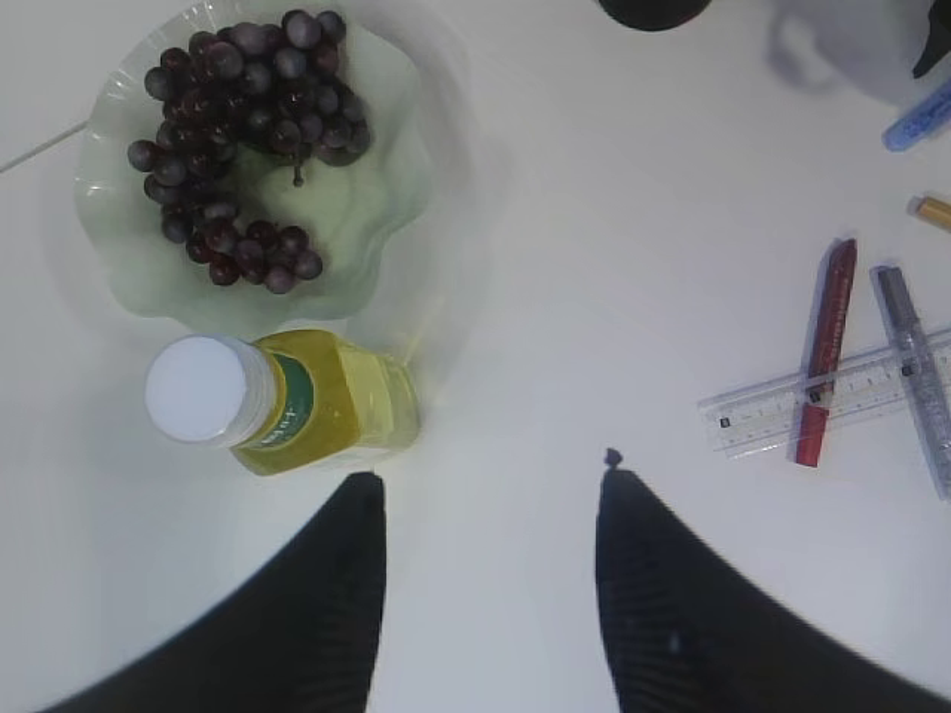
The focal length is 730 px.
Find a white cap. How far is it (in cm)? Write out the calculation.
Pixel: (210, 382)
Endpoints: (146, 381), (274, 398)
Span in the image = sqrt((274 - 146)^2 + (398 - 381)^2) = 129 px
Actual span: about 4.4 cm
Depth = focal length * actual span / span in the image = 730 * 4.4 / 129 = 24.9 cm
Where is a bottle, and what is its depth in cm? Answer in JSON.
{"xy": [291, 400], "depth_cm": 28.8}
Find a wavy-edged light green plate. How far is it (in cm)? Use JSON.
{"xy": [351, 207], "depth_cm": 47.5}
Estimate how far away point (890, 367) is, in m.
0.41
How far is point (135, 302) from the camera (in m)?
0.43
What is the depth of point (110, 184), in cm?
45.7
